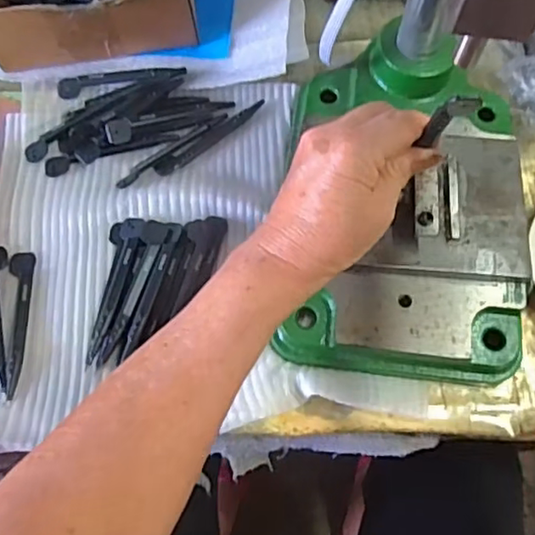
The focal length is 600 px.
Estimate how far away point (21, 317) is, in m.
0.395
